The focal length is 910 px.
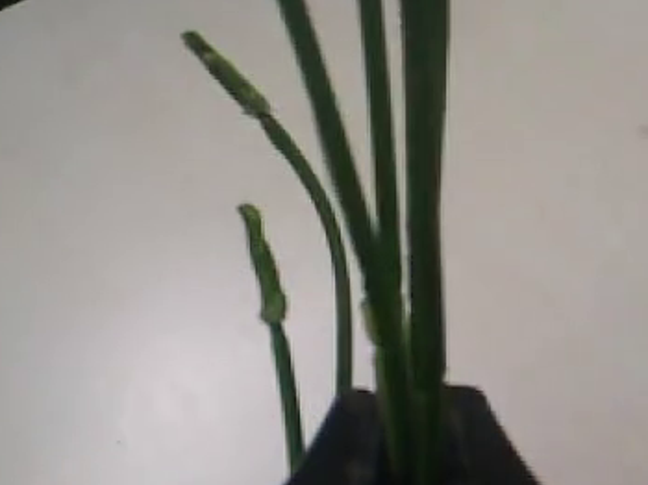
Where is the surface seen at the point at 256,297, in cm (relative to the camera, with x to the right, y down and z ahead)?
(-3.5, 2.8, 48.3)

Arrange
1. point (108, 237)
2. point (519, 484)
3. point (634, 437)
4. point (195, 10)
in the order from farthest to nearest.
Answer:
point (195, 10), point (108, 237), point (634, 437), point (519, 484)

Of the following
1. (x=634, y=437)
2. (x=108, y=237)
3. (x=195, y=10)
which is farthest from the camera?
(x=195, y=10)

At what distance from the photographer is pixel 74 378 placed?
47.5 centimetres

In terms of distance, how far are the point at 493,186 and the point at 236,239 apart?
145 mm

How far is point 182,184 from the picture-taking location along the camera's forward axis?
1.784 ft

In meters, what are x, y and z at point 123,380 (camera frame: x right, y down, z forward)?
(-0.098, 0.068, 0.469)

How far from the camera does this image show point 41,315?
1.657 feet

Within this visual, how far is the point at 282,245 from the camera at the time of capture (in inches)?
19.65

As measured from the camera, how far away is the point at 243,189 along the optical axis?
53.2cm

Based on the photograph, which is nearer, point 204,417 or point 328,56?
point 204,417

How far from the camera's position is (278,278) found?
48.6 centimetres

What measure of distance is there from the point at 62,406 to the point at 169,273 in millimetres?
86

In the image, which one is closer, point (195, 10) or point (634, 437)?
point (634, 437)

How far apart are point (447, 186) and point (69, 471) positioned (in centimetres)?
23.6

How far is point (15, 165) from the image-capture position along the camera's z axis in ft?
1.911

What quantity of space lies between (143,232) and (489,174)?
19.7 centimetres

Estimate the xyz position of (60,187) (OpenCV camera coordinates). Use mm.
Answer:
(-155, -33, 562)

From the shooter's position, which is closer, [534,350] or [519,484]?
[519,484]

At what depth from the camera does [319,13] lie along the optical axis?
2.011 feet

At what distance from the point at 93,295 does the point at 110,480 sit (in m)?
0.109

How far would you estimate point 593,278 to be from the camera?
44.4 cm

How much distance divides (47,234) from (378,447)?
471 mm
